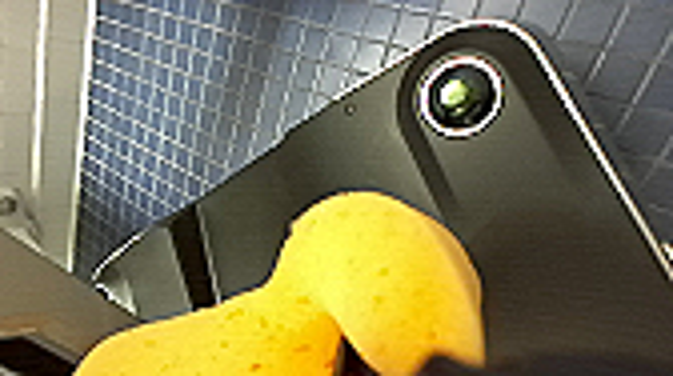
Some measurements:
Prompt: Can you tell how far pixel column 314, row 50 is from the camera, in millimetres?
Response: approximately 605 millimetres

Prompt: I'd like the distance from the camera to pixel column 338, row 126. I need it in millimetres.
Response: approximately 302 millimetres

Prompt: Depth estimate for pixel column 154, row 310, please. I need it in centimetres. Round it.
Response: approximately 45 centimetres

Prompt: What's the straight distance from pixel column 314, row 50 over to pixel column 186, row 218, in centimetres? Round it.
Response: approximately 36 centimetres

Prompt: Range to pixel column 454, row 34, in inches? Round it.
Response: approximately 10 inches

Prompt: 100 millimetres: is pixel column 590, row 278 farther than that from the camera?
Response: yes

